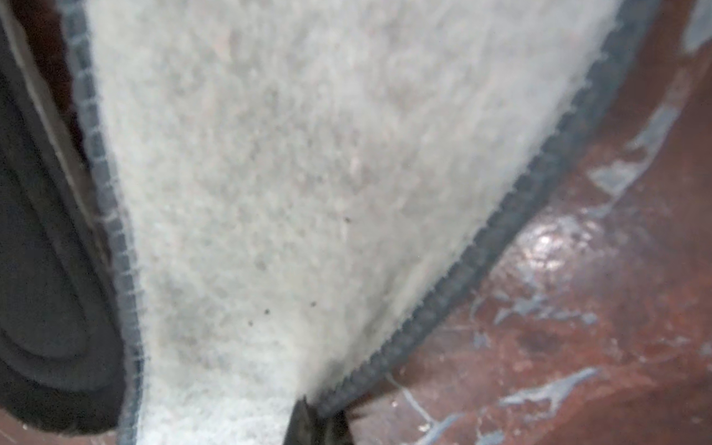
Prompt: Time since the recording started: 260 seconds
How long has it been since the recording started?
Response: It has been 260 seconds since the recording started.

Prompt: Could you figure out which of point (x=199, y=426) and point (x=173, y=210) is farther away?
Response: When point (x=199, y=426) and point (x=173, y=210) are compared by camera distance, the farther is point (x=199, y=426).

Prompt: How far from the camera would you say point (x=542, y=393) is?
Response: From the lens, point (x=542, y=393) is about 9.3 centimetres away.

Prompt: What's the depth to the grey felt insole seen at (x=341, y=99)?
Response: Along the camera's viewing axis, the grey felt insole seen at (x=341, y=99) is 6.3 centimetres out.

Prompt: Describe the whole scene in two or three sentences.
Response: A pale, fuzzy felt-like piece with grey stitched edging fills much of the view, with a black pointed gripper tip at its lower end. A dark, insole-shaped item lies to the left. The surface beneath is a glossy reddish-brown with worn, pale grey patches.

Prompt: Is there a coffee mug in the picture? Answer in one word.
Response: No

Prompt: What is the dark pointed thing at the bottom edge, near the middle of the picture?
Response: A black gripper tip

